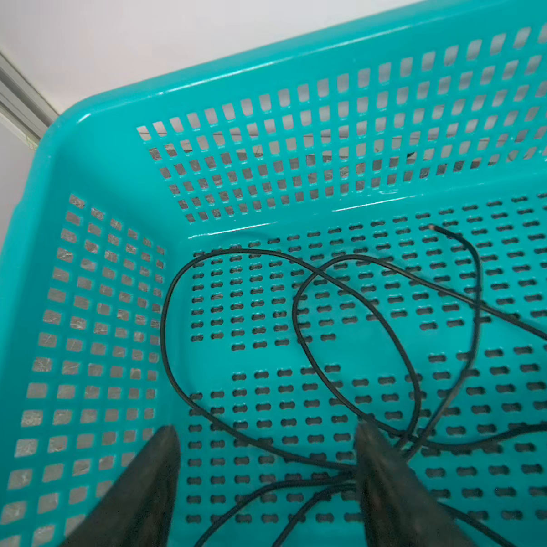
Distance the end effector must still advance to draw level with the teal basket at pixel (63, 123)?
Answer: 5.0 inches
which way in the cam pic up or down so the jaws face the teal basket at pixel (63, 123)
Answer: up
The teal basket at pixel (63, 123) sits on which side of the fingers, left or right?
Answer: left
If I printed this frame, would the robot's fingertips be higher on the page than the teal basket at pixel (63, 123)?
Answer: no
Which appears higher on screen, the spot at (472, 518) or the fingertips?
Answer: the fingertips
